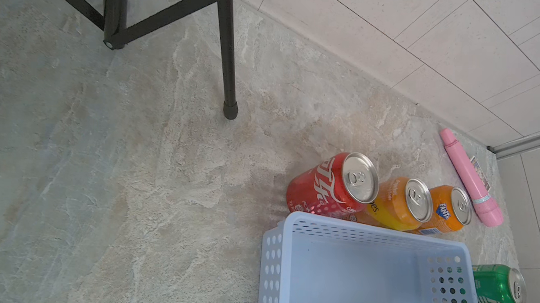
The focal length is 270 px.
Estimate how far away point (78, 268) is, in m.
0.235
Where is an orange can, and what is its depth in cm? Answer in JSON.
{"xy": [452, 214], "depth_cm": 37.7}
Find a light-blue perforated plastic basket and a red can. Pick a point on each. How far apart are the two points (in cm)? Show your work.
Light-blue perforated plastic basket: pixel (354, 282), depth ≈ 38.6 cm
Red can: pixel (334, 191), depth ≈ 28.6 cm
Gap in the image plane ≈ 13.5 cm
Depth gap = 38.6 - 28.6 = 10.0 cm
Distance = √(gap in the image plane² + depth gap²) = √(13.5² + 10.0²) = 16.8 cm
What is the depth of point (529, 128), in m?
0.723
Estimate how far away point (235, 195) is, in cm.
32.8
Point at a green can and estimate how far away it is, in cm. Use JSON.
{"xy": [501, 289], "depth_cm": 40.7}
